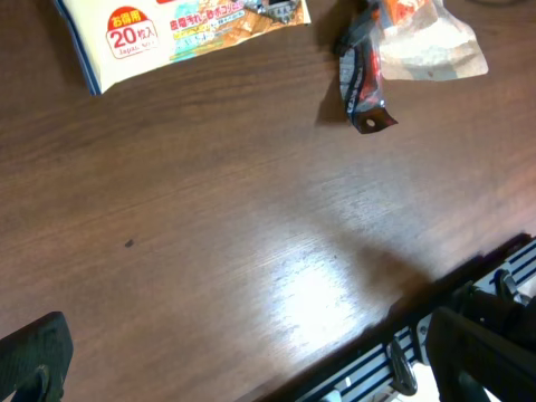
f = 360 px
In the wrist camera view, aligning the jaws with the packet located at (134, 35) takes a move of 3.6 in to the left and 2.6 in up.
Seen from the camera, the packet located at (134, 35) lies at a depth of 11.2 in.
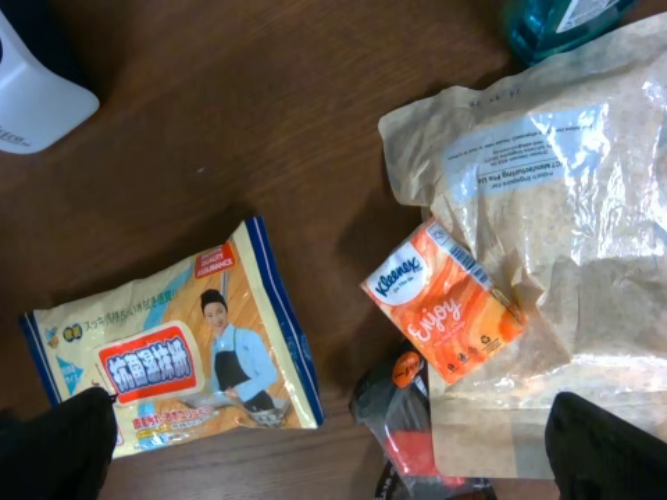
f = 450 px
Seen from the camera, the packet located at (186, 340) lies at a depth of 11.5 in.
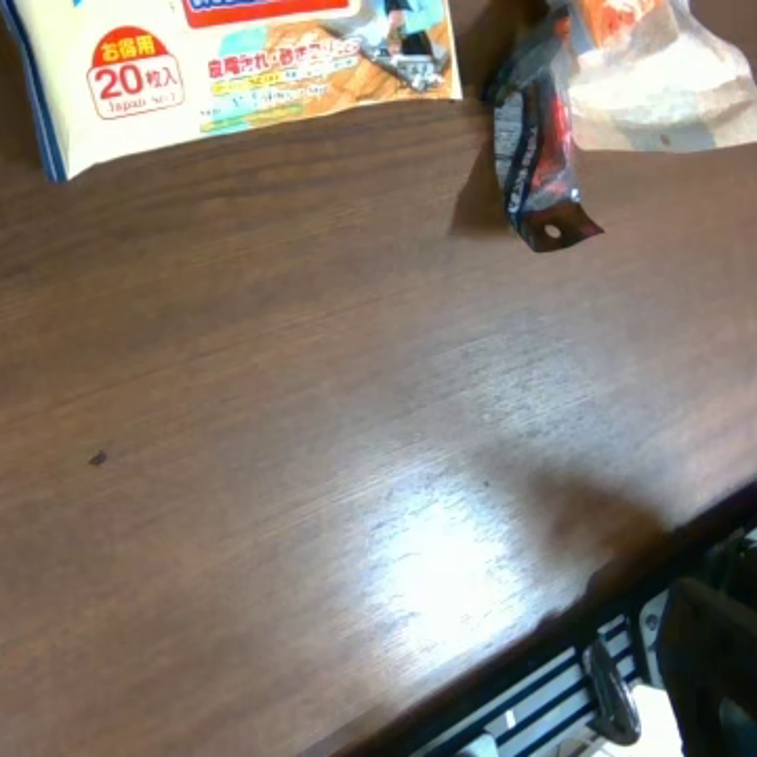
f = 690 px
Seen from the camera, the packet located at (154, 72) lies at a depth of 11.5 in.
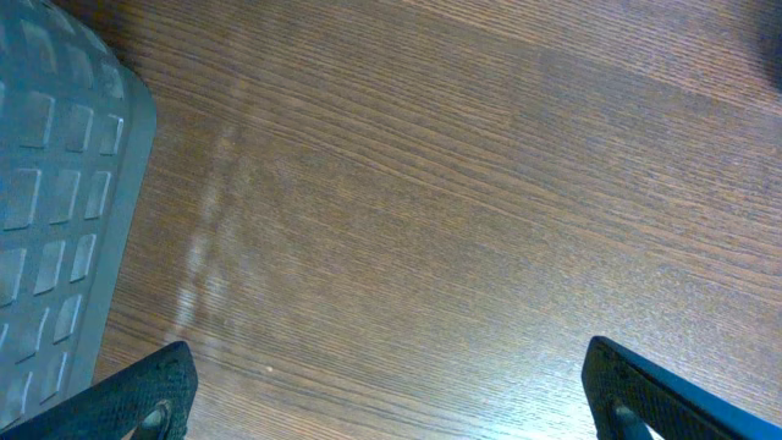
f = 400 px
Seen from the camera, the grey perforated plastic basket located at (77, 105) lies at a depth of 7.2 in.
